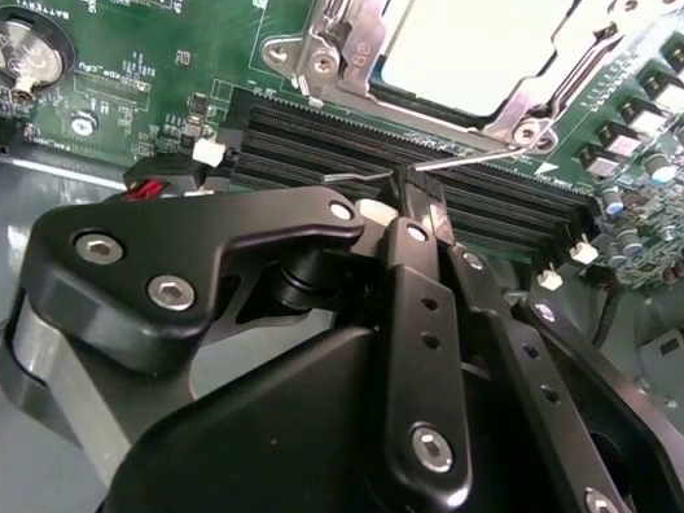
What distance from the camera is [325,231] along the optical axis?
0.11 m

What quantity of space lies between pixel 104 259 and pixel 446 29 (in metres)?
0.10

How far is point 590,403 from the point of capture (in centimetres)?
9.9

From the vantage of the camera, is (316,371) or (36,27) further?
(36,27)

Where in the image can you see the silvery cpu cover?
[338, 9]

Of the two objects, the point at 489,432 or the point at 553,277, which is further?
the point at 553,277

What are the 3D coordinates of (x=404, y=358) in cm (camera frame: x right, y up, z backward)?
(1.0, -1.6, -8.0)

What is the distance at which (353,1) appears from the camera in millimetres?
127

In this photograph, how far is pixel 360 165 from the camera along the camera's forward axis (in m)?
0.18

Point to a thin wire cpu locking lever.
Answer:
[487,156]

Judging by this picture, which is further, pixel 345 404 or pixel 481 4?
pixel 481 4

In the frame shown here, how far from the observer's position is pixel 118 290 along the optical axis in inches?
2.81

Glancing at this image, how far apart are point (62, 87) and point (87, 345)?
0.12 metres

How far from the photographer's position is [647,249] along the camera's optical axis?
222 millimetres

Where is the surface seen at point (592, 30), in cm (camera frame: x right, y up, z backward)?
(6.8, 6.2, -13.3)

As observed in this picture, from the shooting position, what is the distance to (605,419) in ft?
0.32

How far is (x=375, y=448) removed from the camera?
0.220ft

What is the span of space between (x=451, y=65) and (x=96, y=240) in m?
0.10
